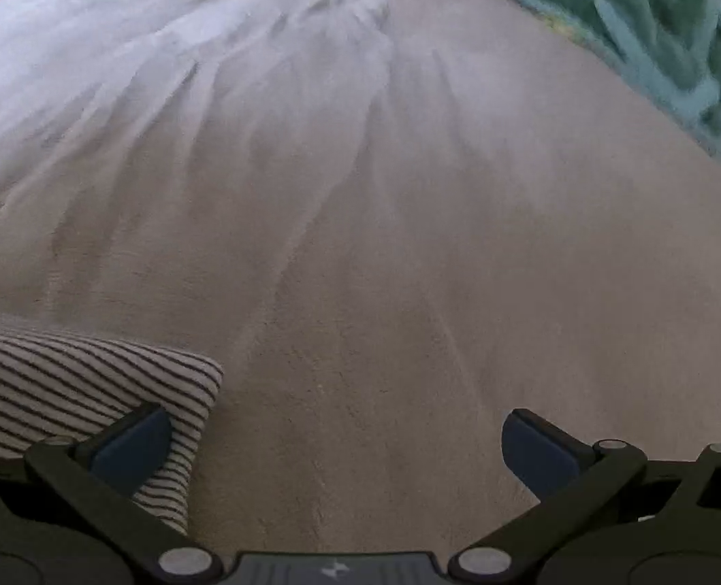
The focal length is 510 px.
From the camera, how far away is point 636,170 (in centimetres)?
38.5

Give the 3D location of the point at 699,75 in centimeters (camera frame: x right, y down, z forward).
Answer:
(47.3, -30.0, 54.9)

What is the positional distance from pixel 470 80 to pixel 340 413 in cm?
31.7

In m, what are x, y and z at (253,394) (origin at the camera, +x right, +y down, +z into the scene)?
(-0.039, 0.037, 0.182)

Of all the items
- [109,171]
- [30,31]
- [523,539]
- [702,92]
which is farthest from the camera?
[702,92]

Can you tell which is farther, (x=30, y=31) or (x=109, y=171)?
(x=30, y=31)

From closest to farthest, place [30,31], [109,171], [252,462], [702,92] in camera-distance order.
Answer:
[252,462] → [109,171] → [30,31] → [702,92]

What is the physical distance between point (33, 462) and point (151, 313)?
125mm

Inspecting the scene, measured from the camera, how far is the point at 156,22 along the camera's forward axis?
13.30 inches

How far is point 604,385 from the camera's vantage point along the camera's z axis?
0.229m

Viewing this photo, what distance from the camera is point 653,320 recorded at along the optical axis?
0.885ft

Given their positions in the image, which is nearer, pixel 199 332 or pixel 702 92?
pixel 199 332

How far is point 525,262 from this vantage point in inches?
10.48

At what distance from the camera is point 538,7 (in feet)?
2.018

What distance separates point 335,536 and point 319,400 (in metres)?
0.052

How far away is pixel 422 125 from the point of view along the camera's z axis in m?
0.323

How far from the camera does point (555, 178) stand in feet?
1.086

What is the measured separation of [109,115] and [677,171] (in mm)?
482

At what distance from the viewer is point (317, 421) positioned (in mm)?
182

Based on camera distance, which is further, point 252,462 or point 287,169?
point 287,169

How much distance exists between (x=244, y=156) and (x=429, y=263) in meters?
0.113

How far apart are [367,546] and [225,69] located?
11.69 inches

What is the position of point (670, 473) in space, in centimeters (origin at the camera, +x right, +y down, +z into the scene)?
(5.5, 3.2, 7.5)
